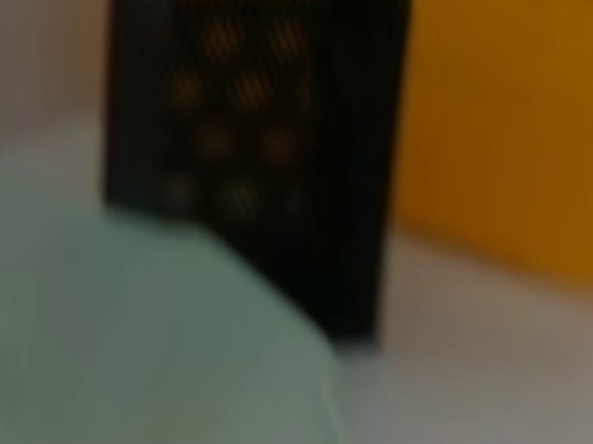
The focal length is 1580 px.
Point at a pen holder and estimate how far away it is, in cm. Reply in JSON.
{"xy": [248, 115], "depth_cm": 44.3}
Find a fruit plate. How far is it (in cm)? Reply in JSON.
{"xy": [165, 325], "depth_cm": 39.3}
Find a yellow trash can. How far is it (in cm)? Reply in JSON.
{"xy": [581, 66], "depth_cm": 49.5}
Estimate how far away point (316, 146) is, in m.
0.453
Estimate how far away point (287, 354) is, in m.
0.364
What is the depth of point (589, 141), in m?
0.500
